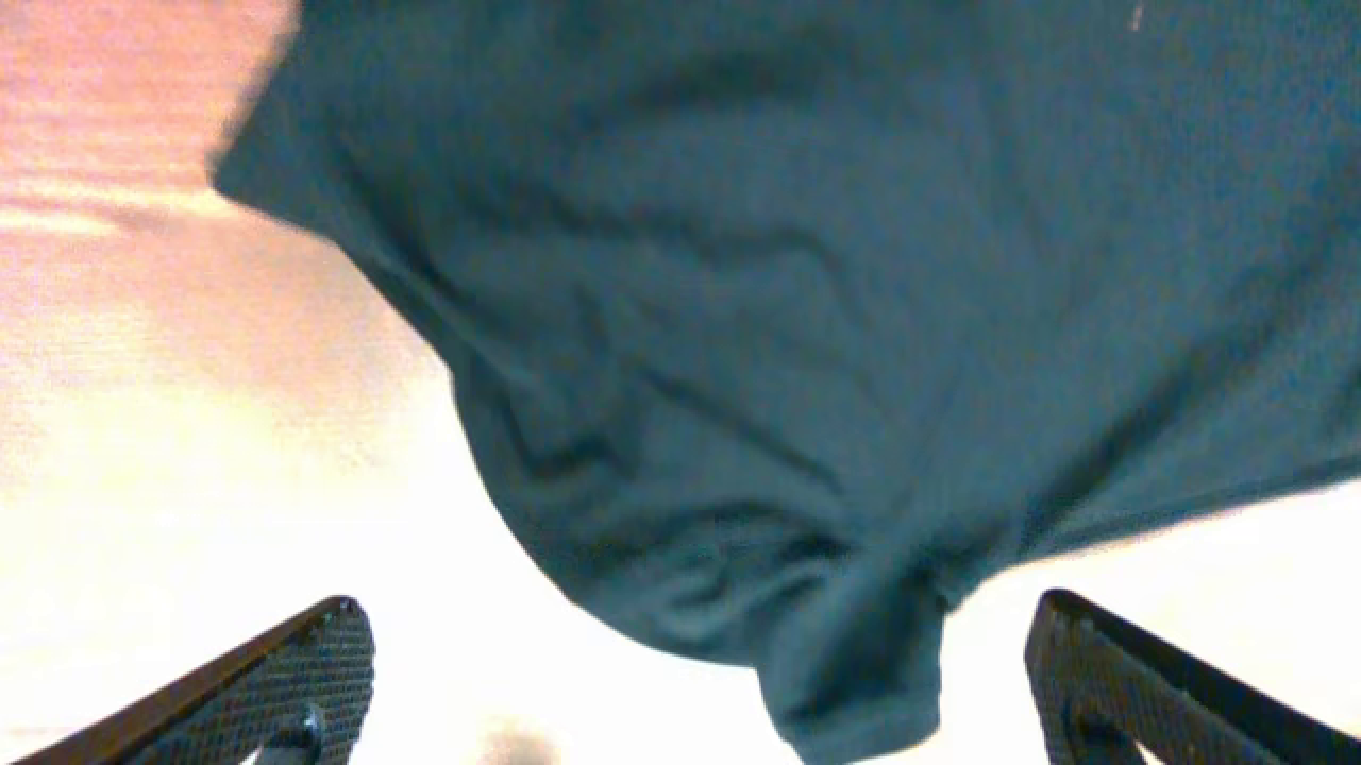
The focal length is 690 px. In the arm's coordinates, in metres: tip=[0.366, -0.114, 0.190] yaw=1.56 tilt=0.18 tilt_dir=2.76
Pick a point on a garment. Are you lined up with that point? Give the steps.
Garment: at (872, 277)
Where the gripper would land: (652, 326)
Offset right in the image ~ 0.091 m
Offset up in the image ~ 0.021 m
Image right, in the arm's axes = (cos(yaw), sin(yaw)) = (cos(1.56), sin(1.56)) = (0.011, 1.000)
Image up, in the arm's axes = (-sin(yaw), cos(yaw)) = (-1.000, 0.011)
Move = offset right * image right + offset up * image up = 0.091 * (0.011, 1.000) + 0.021 * (-1.000, 0.011) = (-0.020, 0.091) m
Target = tip + move = (0.366, -0.114) + (-0.020, 0.091) = (0.346, -0.023) m
Distance to move = sqrt((-0.020)**2 + 0.091**2) = 0.093 m
Lined up (within 0.02 m)? 0.093 >= 0.02, so no
